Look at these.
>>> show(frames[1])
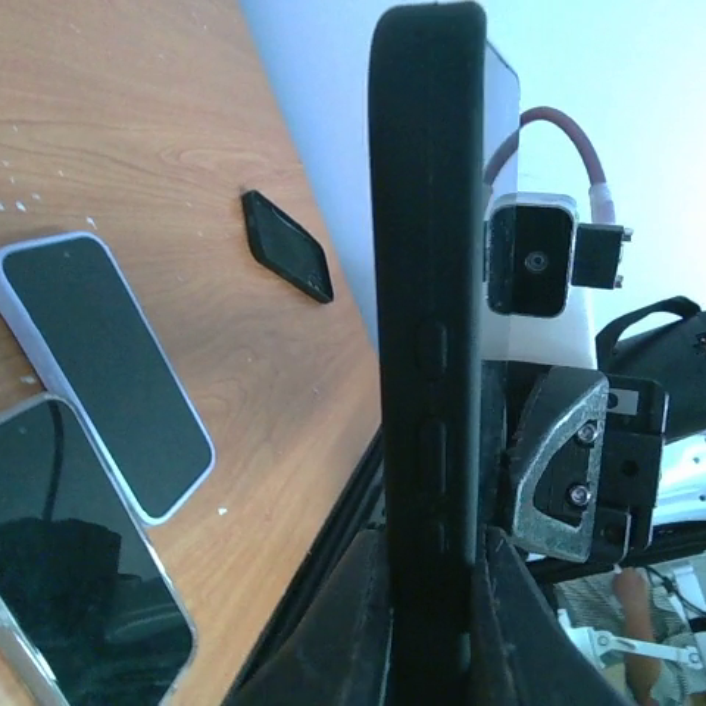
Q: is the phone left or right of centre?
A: Left.
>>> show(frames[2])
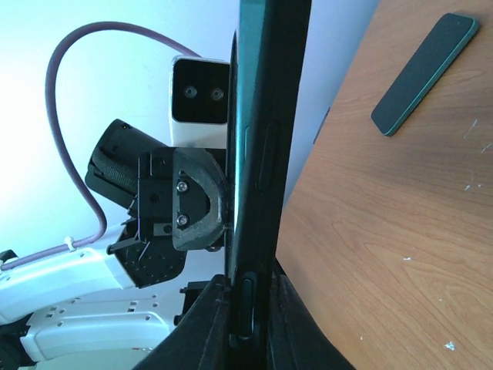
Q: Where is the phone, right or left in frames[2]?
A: Right.
